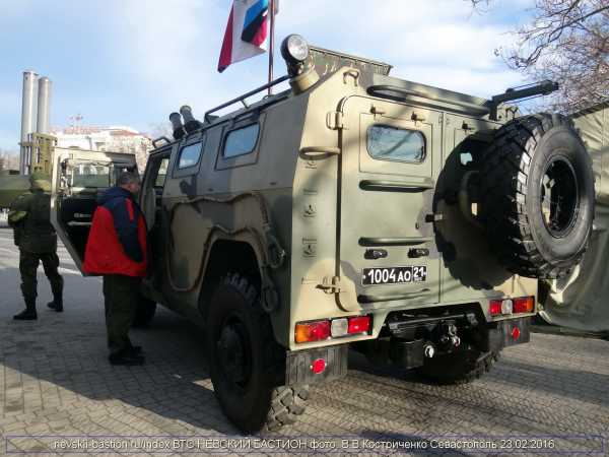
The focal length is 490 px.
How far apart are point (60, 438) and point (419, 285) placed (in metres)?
2.72

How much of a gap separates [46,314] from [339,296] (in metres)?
6.02

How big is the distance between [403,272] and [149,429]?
7.04 feet

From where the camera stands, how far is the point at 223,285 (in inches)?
142

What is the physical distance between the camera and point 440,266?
3.51m

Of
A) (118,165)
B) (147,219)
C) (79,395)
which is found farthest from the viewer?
(118,165)

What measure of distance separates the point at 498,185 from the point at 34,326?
6204 millimetres

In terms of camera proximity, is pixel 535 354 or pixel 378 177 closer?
pixel 378 177

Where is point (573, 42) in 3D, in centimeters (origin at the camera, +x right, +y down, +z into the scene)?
(589, -407, 1063)

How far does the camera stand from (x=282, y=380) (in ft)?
10.1

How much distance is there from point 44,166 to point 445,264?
20.3m

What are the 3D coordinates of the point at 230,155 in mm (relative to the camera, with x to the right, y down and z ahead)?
(-595, -587, 3938)

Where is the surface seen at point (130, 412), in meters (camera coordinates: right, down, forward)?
(-1.37, 1.45, 3.83)

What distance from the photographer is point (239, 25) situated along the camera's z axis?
361 inches

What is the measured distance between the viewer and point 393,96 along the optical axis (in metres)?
3.37

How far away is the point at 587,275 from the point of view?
6.08 metres

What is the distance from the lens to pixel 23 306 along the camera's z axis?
791cm

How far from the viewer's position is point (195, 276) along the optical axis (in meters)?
4.25

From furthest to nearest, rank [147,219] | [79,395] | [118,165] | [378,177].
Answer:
[118,165] → [147,219] → [79,395] → [378,177]

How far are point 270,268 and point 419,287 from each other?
1.08 metres

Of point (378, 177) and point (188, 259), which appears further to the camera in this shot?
point (188, 259)

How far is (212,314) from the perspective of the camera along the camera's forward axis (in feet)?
12.2
